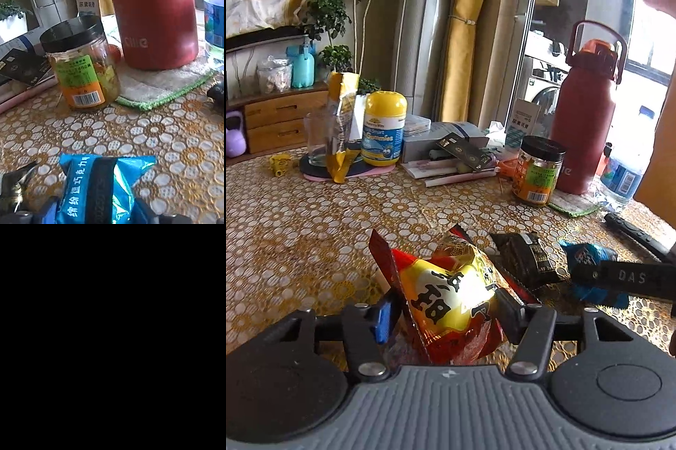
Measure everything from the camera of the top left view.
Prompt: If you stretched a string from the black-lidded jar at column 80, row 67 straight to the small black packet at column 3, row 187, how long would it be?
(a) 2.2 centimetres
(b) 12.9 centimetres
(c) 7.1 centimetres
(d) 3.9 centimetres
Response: (b) 12.9 centimetres

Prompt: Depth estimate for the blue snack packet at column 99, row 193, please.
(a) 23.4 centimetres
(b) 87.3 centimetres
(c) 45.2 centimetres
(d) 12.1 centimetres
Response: (d) 12.1 centimetres

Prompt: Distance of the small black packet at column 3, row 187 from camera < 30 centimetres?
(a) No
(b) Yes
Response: (b) Yes

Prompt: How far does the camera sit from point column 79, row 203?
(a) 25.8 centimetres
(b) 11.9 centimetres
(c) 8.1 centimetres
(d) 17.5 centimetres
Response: (b) 11.9 centimetres

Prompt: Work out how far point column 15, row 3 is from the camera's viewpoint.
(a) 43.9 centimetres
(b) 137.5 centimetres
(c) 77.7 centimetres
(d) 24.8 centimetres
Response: (b) 137.5 centimetres

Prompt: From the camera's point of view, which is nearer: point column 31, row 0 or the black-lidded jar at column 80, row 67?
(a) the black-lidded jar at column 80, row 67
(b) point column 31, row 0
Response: (a) the black-lidded jar at column 80, row 67

